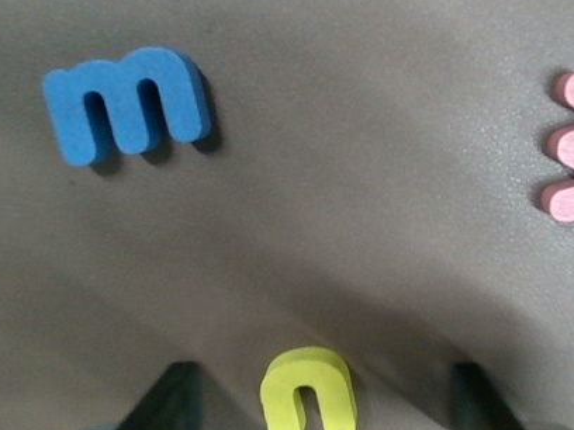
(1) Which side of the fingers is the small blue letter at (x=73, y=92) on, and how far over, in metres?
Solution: Approximately 0.059 metres to the left.
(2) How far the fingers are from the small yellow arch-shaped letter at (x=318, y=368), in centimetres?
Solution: My estimate: 2.8 centimetres.
